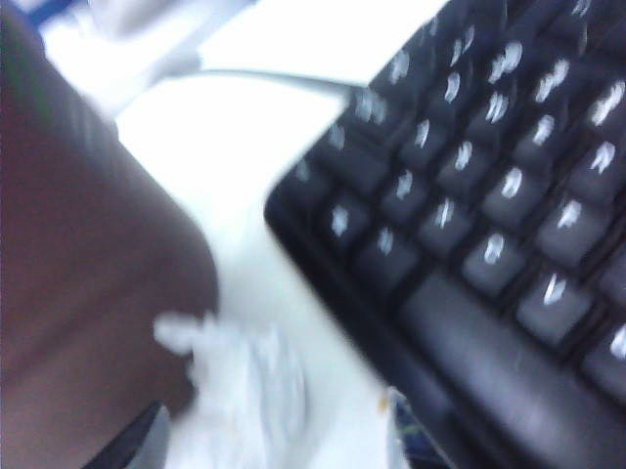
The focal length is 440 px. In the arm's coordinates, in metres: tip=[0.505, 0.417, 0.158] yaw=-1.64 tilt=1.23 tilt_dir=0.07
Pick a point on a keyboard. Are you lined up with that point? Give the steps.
Keyboard: pixel (451, 217)
Going straight down, the gripper lands at: (355, 459)
Offset right in the picture ≈ 0.042 m
Offset up in the picture ≈ 0.061 m
Picture right, in the arm's axes = (cos(yaw), sin(yaw)) = (cos(-1.64), sin(-1.64)) = (-0.069, -0.998)
Picture up, in the arm's axes = (-sin(yaw), cos(yaw)) = (0.998, -0.069)
Move = offset right × picture right + offset up × picture up = 0.042 × (-0.069, -0.998) + 0.061 × (0.998, -0.069) = (0.058, -0.046) m
Goal = tip + move = (0.505, 0.417) + (0.058, -0.046) = (0.563, 0.371) m
Distance to move = √(0.058² + (-0.046)²) = 0.074 m
Lined up (within 0.02 m)? 0.074 ≥ 0.02, so no
